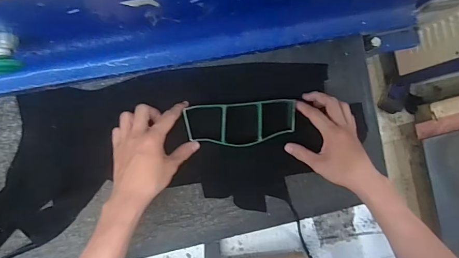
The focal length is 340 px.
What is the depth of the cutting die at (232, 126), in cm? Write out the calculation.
Edge pixels: (186, 128), (296, 120)
True size: about 16.7 cm
Apparent size = sqrt((296 - 186)^2 + (128 - 120)^2) = 110 px
Distance = focal length * true size / apparent size = 340 * 16.7 / 110 = 51.6 cm
